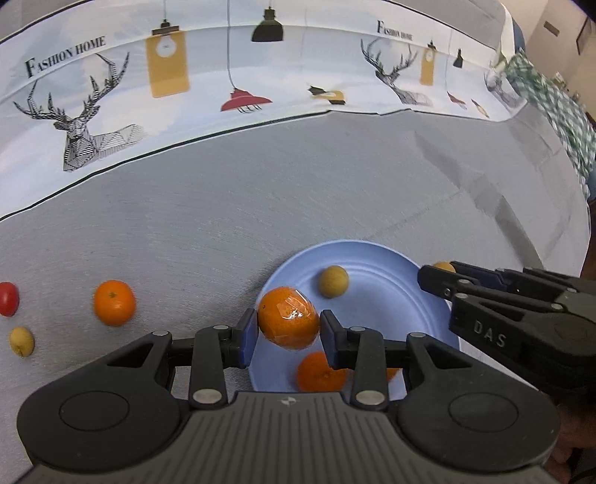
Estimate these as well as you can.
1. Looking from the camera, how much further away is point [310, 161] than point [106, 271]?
11.7 centimeters
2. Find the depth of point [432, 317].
25.0 centimeters
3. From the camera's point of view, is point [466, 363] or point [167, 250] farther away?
Point [167, 250]
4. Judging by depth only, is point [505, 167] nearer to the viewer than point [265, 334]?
No
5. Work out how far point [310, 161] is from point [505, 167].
51.7 centimeters
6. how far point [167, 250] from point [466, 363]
24.8 centimeters
